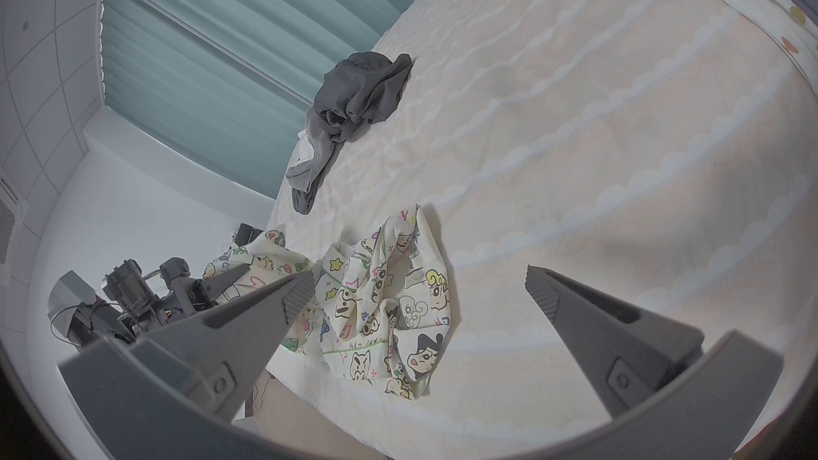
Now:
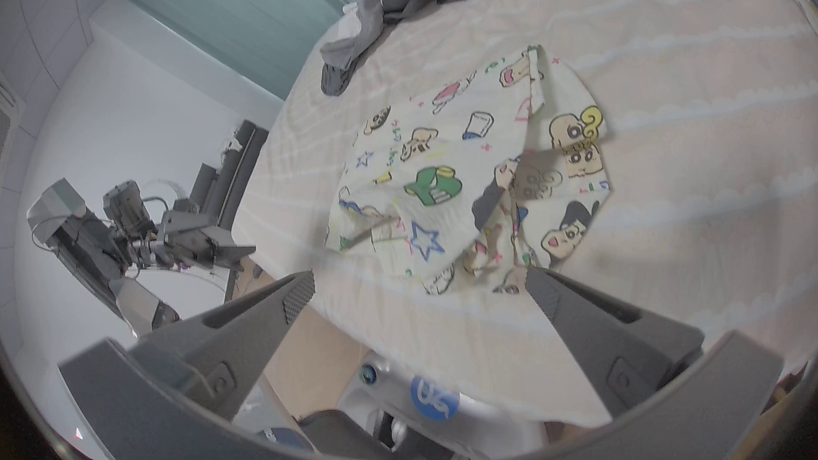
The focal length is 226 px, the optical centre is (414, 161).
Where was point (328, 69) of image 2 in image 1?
[295, 192]
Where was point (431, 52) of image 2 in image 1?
[359, 181]
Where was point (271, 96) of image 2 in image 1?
[264, 197]
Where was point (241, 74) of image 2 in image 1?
[232, 180]
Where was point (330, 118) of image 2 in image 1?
[302, 237]
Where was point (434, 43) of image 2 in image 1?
[362, 171]
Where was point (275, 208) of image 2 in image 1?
hidden
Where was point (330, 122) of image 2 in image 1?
[302, 241]
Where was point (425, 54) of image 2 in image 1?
[356, 183]
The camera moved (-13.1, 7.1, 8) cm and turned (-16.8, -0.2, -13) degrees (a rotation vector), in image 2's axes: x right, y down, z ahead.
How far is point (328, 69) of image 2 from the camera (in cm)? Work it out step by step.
Same point in image 1: (295, 192)
Lens distortion: too large to triangulate
Estimated depth: about 59.1 cm
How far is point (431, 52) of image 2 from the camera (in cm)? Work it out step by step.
Same point in image 1: (359, 181)
Lens distortion: small
With the camera's turn undone = (359, 181) rotated by (16.8, 0.2, 13) degrees = (363, 101)
Shift in x = 363 - 431 = -68 px
Pixels from centre = 363 - 414 = -51 px
Depth = (focal length * move right - pixels from centre * move ahead) / shift = (226 * (-13.1) - (-51) * 8) / (-68) = (-2960.6 - (-408)) / (-68) = -2552.6 / (-68) = 37.5 cm
